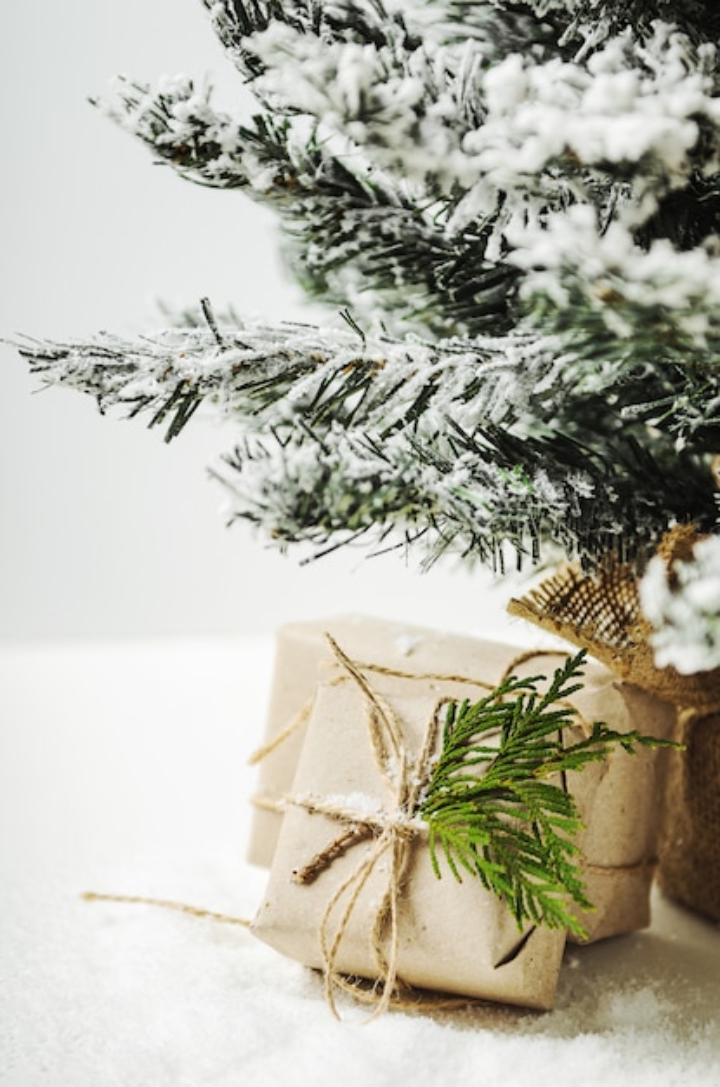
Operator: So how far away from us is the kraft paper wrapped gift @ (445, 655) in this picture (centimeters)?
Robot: 67.8 cm or so.
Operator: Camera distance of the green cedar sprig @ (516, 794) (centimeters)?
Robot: Looks like 58.0 cm.
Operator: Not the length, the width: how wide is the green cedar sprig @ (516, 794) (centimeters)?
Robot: About 9.1 cm across.
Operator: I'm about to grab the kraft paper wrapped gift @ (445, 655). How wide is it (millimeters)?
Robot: I'd estimate 176 mm.
